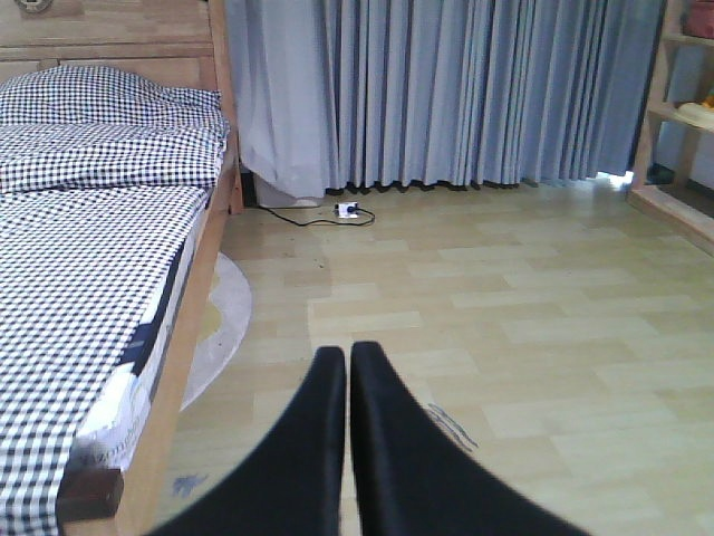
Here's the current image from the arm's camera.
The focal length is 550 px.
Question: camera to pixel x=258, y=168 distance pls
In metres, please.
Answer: 2.633 m

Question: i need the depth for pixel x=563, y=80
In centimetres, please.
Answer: 284.7 cm

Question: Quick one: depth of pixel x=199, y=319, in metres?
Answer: 1.394 m

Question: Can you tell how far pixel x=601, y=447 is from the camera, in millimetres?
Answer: 1368 mm

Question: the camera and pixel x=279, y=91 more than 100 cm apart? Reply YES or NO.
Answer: YES

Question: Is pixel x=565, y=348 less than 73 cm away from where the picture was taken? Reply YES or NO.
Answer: NO

